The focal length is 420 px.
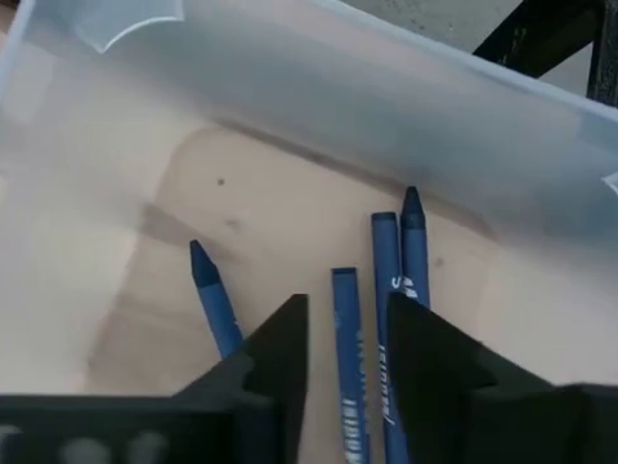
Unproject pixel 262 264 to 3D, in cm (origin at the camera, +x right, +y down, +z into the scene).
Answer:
(-1.5, 1.0, 13.2)

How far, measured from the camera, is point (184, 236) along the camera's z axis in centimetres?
13.1

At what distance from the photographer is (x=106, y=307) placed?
0.128 m

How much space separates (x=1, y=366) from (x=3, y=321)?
0.045ft

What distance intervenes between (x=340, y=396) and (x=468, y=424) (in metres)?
0.072

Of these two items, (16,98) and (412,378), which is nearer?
(412,378)

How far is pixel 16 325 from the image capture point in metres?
0.126

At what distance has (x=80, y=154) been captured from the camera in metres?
0.131

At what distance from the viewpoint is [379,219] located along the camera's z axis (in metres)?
0.126

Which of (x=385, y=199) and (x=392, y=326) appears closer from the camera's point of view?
(x=392, y=326)

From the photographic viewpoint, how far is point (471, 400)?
0.201ft

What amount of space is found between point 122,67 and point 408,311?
0.365ft

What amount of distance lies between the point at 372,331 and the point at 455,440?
6.5 cm

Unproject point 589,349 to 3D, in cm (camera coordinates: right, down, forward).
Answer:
(9.1, 3.8, 13.6)

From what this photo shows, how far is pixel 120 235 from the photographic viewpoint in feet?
0.427

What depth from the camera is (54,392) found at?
12.5 cm

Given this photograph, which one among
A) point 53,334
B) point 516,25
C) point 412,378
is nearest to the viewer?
point 412,378

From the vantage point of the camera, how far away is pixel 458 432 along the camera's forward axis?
6.6 centimetres

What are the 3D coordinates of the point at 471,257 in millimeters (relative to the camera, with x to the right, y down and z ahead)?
(53, 8, 136)

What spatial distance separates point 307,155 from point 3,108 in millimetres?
99

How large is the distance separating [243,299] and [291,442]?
6.7cm

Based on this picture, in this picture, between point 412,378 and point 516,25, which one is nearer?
point 412,378

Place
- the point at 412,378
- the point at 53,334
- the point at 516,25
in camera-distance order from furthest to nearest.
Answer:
the point at 516,25, the point at 53,334, the point at 412,378
